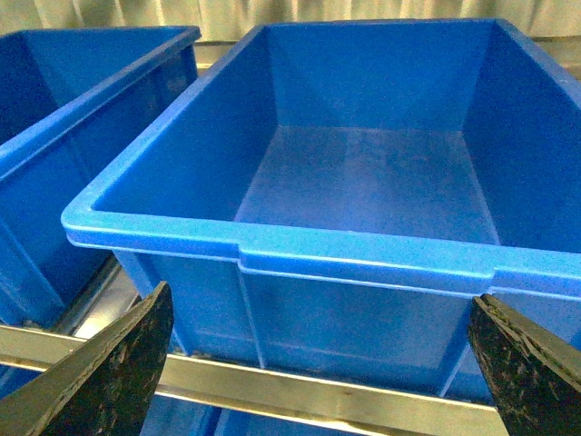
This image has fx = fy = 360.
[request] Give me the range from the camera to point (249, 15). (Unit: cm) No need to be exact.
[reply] Depth: 115 centimeters.
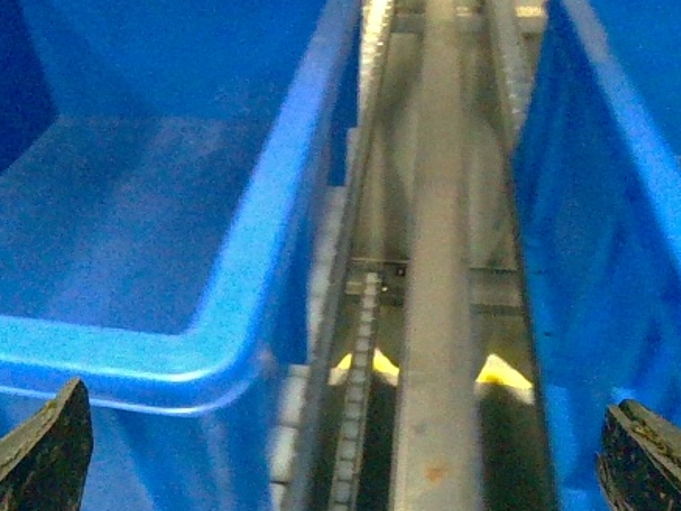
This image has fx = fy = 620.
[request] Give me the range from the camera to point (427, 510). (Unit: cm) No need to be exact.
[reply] Depth: 27 centimeters.
